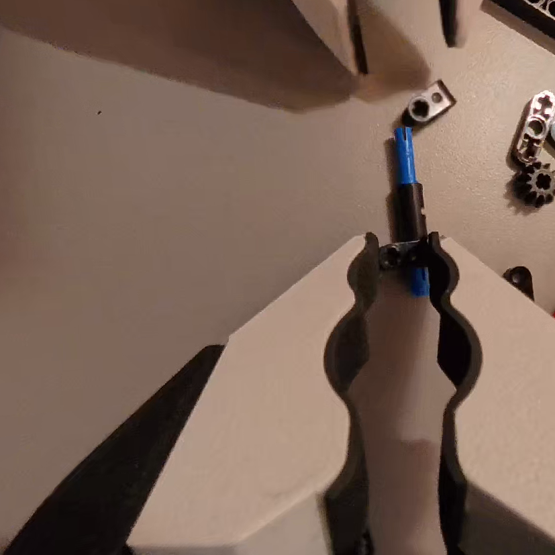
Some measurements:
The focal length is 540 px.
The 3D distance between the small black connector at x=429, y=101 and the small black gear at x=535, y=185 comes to 1.5 inches.
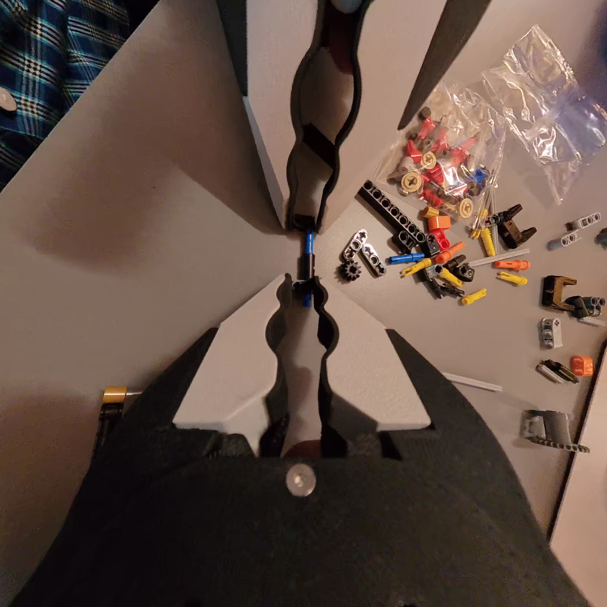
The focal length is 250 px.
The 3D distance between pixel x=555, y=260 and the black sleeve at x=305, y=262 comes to 8.0 inches.
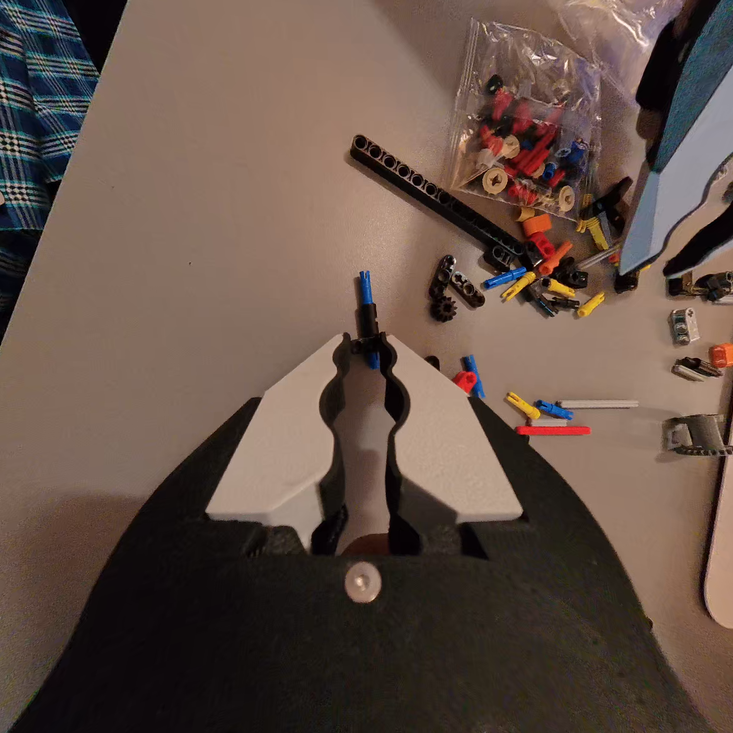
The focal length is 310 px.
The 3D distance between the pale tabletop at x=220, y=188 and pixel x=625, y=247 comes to 8.1 inches.
